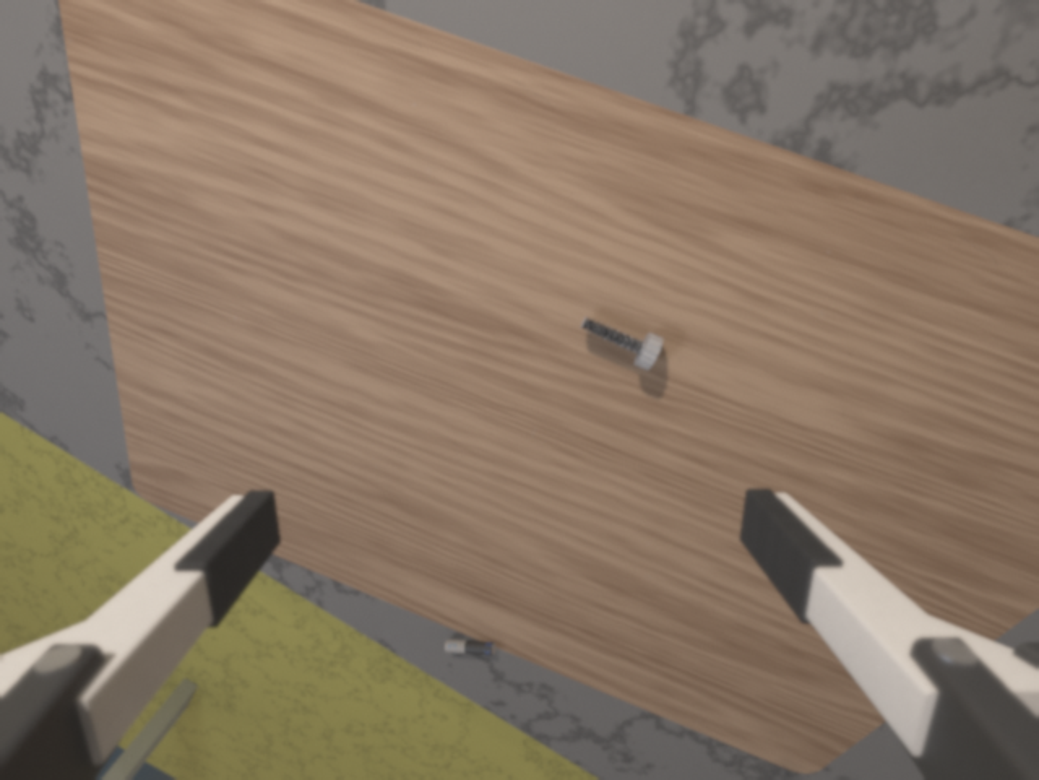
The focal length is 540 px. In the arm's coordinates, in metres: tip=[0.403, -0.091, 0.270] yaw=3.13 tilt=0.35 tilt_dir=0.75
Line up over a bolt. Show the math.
Bolt: pixel (627, 340)
Going straight down, the gripper lands at: (604, 264)
Error right in the image: about 0.016 m
Error up in the image: about -0.036 m
Image right, in the arm's axes = (cos(yaw), sin(yaw)) = (cos(3.13), sin(3.13)) = (-1.000, 0.012)
Image up, in the arm's axes = (-sin(yaw), cos(yaw)) = (-0.012, -1.000)
Move = error right * image right + error up * image up = 0.016 * (-1.000, 0.012) + (-0.036) * (-0.012, -1.000) = (-0.016, 0.036) m
New position = tip + move = (0.403, -0.091) + (-0.016, 0.036) = (0.387, -0.055) m
Length of the move = sqrt((-0.016)^2 + 0.036^2) = 0.039 m
Lined up to begin with (within 0.02 m)? 0.039 >= 0.02, so no
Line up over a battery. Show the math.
Battery: pixel (469, 647)
Going straight down, the gripper lands at: (604, 264)
Error right in the image: about -0.086 m
Error up in the image: about -0.335 m
Image right, in the arm's axes = (cos(yaw), sin(yaw)) = (cos(3.13), sin(3.13)) = (-1.000, 0.012)
Image up, in the arm's axes = (-sin(yaw), cos(yaw)) = (-0.012, -1.000)
Move = error right * image right + error up * image up = -0.086 * (-1.000, 0.012) + (-0.335) * (-0.012, -1.000) = (0.090, 0.334) m
New position = tip + move = (0.403, -0.091) + (0.090, 0.334) = (0.493, 0.243) m
Length of the move = sqrt(0.090^2 + 0.334^2) = 0.346 m
Lined up to begin with (within 0.02 m)? 0.346 >= 0.02, so no
